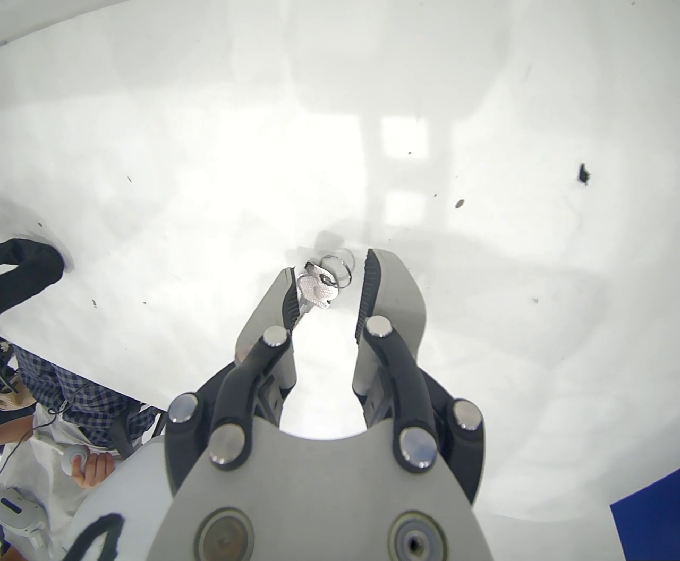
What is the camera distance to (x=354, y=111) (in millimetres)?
96

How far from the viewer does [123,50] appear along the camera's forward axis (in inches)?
4.11

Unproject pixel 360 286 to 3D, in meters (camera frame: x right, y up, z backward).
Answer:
(0.018, -0.009, -0.141)

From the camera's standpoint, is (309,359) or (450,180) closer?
(450,180)

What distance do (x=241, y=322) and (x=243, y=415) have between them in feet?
0.442

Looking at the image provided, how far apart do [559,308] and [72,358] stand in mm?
571

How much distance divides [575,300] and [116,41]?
0.793 feet

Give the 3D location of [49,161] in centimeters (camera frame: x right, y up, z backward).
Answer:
(-18.3, 7.2, -15.4)

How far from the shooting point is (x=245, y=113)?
10.7 cm

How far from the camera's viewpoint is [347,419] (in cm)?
22.8

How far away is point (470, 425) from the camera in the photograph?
2.55 inches

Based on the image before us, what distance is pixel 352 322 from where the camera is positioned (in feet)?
0.519

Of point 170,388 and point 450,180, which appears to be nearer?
point 450,180

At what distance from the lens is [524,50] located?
72 mm

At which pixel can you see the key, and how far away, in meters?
(318,289), 0.143 meters

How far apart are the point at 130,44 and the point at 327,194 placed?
109 mm

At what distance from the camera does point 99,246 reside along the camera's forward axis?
0.617 ft

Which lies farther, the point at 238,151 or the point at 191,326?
the point at 191,326
